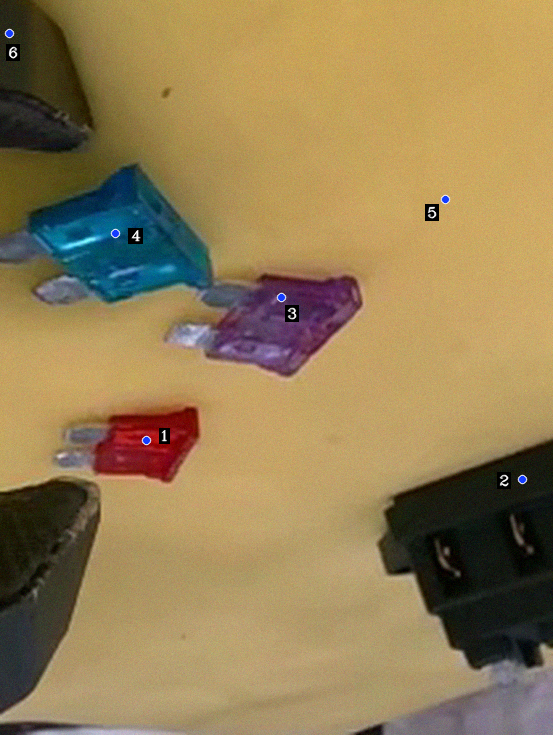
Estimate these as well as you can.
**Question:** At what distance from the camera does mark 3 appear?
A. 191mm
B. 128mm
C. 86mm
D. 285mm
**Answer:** B

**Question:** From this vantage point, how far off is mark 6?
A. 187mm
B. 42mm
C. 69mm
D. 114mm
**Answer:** C

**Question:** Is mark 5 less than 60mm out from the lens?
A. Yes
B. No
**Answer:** B

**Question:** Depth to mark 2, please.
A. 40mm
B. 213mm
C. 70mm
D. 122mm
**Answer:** B

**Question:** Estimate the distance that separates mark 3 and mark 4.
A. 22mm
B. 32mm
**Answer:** B

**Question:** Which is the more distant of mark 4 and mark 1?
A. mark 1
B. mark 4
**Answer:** A

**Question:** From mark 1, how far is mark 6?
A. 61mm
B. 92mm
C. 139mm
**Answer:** B

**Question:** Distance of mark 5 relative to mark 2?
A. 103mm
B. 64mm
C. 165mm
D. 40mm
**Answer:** A

